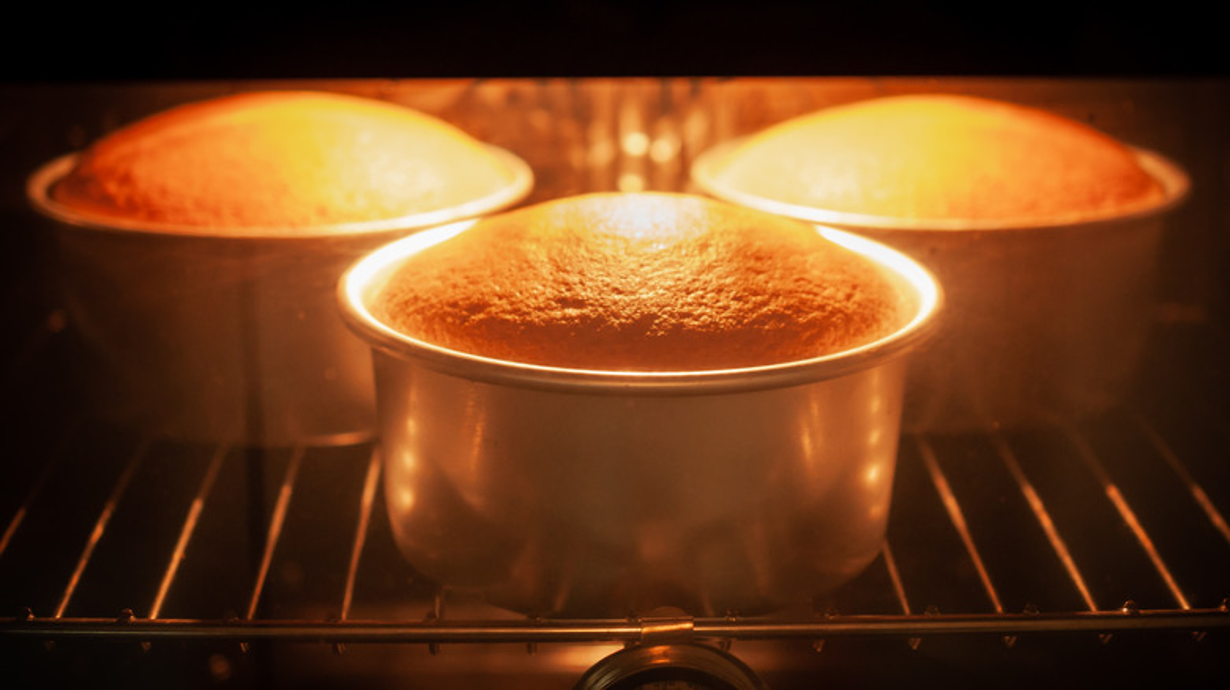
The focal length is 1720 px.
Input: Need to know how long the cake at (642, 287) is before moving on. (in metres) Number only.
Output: 0.157
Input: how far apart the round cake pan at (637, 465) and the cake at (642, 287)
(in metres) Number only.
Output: 0.062
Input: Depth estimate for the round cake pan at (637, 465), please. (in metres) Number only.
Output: 0.474
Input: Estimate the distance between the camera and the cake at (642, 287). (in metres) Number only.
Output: 0.510
